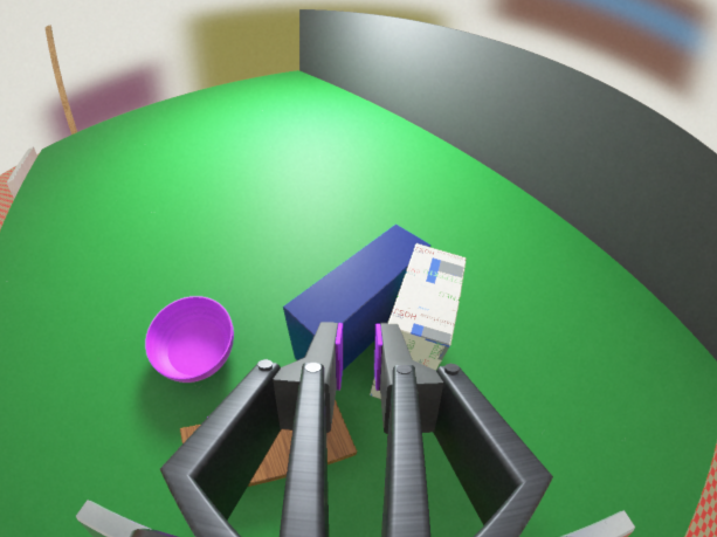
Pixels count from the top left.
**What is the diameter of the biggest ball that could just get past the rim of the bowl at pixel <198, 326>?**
Approximately 107 millimeters

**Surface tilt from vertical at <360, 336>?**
Approximately 0°

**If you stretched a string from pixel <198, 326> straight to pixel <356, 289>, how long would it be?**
Approximately 216 millimeters

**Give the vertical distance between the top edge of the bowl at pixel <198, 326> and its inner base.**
Approximately 28 millimeters

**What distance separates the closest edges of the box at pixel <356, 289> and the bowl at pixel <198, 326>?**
Approximately 67 millimeters

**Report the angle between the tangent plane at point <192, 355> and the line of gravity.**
Approximately 90°

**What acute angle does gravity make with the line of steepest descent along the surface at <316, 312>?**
Approximately 90°

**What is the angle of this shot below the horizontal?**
Approximately 48°

